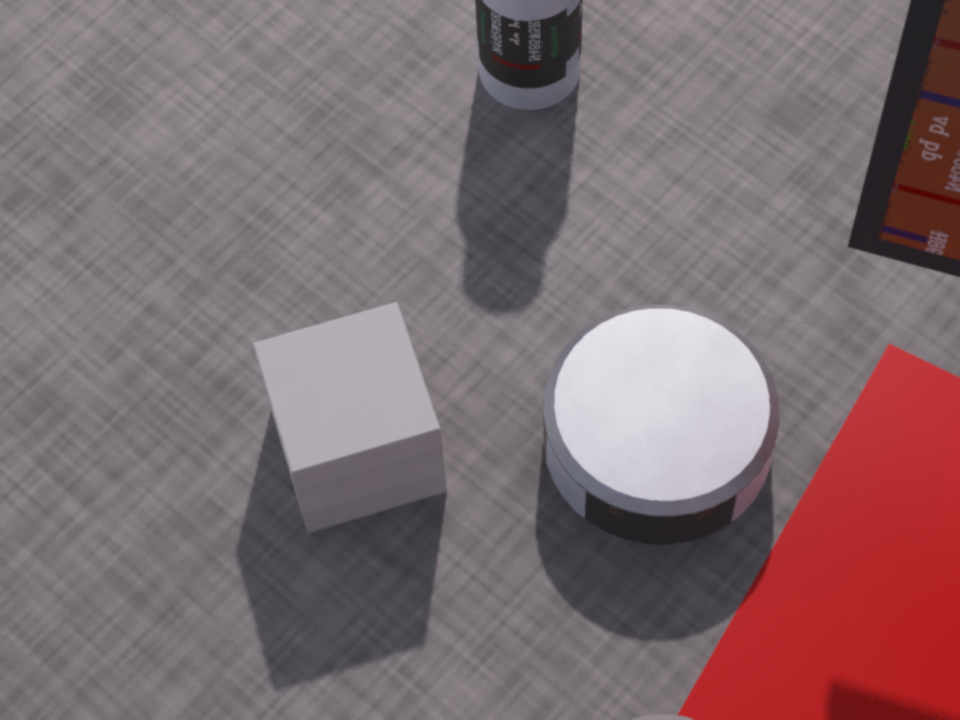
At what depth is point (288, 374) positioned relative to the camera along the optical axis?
0.71m

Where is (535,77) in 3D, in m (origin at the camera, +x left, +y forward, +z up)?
(-0.022, 0.800, 0.113)

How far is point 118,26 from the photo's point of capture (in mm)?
847

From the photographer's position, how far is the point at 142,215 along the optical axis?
802 mm

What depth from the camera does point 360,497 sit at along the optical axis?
0.72 meters

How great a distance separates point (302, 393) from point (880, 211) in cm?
20.9

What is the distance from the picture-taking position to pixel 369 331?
0.71 m

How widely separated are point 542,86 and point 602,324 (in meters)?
0.12

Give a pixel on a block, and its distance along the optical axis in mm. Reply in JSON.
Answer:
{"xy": [353, 416], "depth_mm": 697}

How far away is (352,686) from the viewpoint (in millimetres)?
708

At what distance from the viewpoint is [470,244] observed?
2.596 ft

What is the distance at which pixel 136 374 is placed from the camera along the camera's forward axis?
0.77 m

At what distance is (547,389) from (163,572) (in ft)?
0.51

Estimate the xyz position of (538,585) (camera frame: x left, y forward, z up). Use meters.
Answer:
(-0.021, 0.723, -0.082)

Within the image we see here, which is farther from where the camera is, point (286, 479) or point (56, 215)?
point (56, 215)

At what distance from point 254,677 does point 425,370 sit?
0.14 meters

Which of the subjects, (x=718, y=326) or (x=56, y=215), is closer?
(x=718, y=326)
